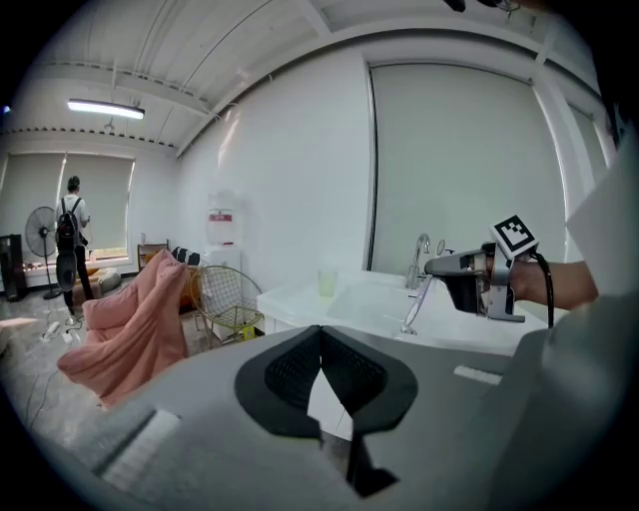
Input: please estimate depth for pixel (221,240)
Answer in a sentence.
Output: It's about 1155 mm away.
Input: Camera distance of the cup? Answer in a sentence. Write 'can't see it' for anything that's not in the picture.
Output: I'd estimate 553 mm.
